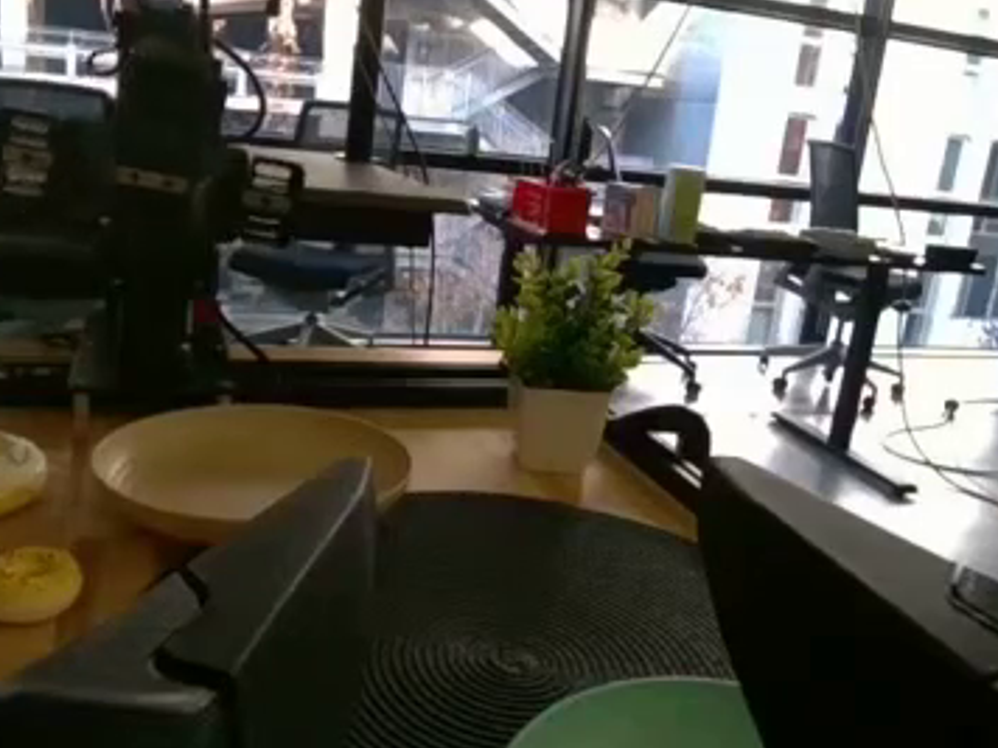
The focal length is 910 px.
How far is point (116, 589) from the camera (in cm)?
46.8
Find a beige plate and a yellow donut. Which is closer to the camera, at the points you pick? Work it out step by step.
Beige plate: pixel (200, 463), depth: about 60.7 cm
Yellow donut: pixel (32, 581), depth: about 44.2 cm
Compare the depths: 44.2 < 60.7
Closer: yellow donut
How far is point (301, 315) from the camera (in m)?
2.98
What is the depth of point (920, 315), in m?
4.06
